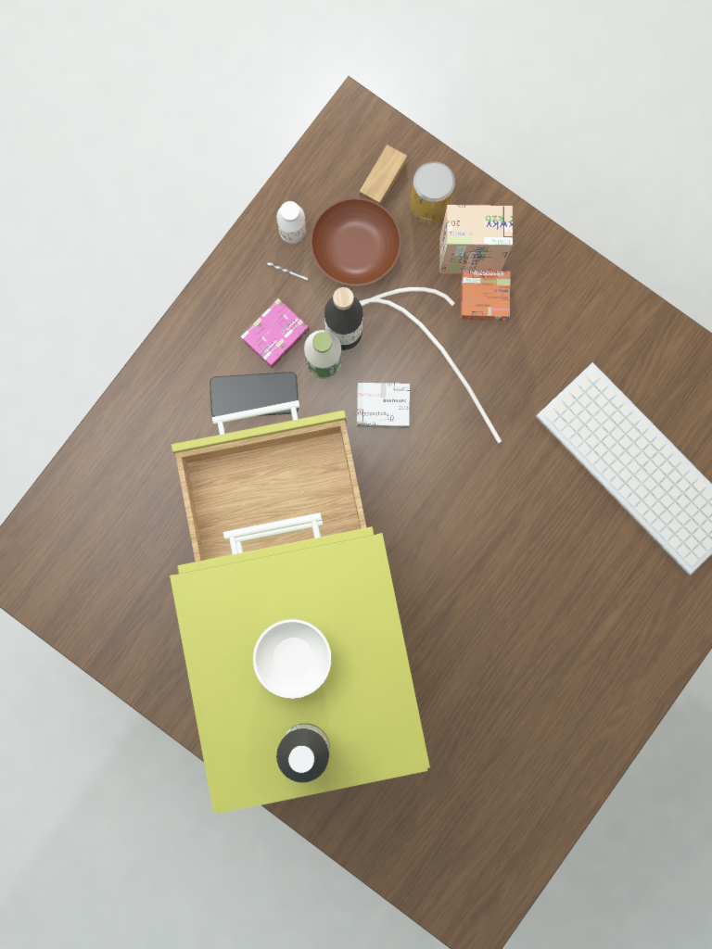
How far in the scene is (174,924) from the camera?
2.66 meters

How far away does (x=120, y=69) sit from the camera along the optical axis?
2871 millimetres

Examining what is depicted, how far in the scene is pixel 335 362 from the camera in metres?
2.02

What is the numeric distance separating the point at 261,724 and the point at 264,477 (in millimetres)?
457

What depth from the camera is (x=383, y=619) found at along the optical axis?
1.68 metres

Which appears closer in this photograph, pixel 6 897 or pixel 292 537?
pixel 292 537

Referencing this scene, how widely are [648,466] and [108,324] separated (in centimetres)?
128.4

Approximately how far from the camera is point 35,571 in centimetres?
207.9

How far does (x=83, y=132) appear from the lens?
2854mm

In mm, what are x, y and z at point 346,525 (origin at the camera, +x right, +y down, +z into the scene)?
(-15, 78, 1984)

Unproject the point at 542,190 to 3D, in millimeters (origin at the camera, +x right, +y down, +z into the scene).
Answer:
(414, -630, 2845)

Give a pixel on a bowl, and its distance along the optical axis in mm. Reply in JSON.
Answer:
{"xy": [292, 658], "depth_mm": 1672}

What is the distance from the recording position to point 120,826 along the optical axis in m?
2.68

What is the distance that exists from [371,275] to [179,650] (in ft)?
2.26

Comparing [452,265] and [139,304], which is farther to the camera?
[139,304]

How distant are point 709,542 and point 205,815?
123.4cm

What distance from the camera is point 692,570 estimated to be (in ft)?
6.80

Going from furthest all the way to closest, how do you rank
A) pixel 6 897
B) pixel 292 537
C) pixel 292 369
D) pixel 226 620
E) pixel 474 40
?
1. pixel 474 40
2. pixel 6 897
3. pixel 292 369
4. pixel 292 537
5. pixel 226 620
